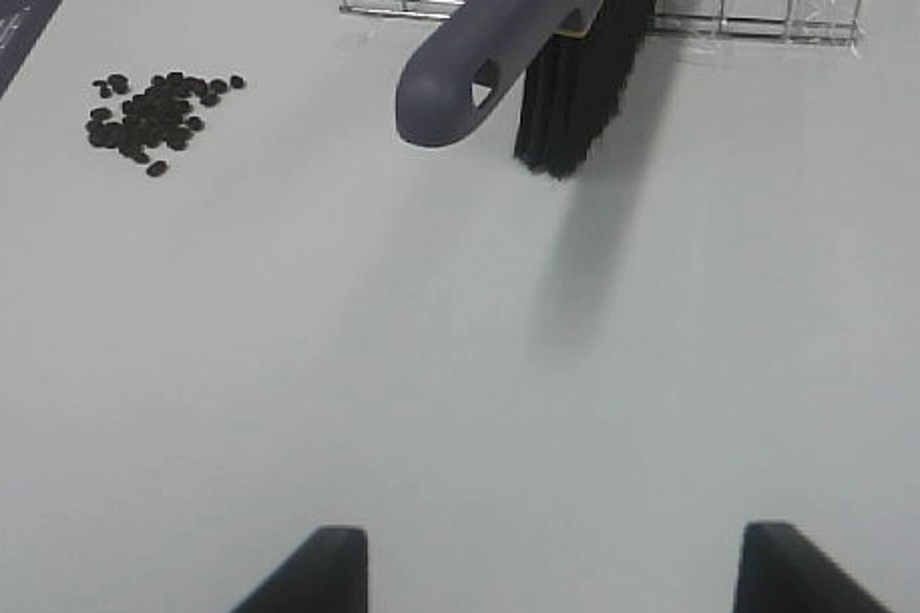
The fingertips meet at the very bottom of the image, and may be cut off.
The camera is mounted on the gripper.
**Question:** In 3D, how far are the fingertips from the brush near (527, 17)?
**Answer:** 27.8 centimeters

